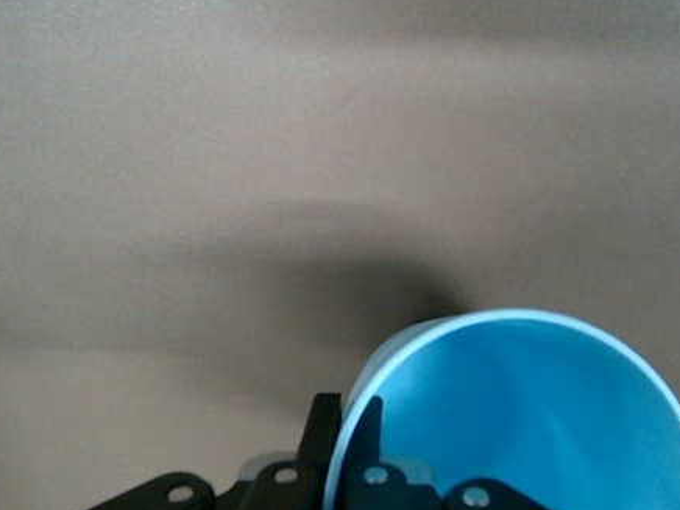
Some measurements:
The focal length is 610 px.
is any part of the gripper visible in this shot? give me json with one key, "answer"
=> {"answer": "yes"}
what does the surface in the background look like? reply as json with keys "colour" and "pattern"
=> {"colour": "greyish beige", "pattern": "plain"}
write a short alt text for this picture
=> a black gripper holds the rim of a blue cup over a plain surface.
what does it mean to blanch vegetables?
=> boil them briefly, then cool them in ice water
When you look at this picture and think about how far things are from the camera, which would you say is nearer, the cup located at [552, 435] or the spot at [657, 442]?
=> the spot at [657, 442]
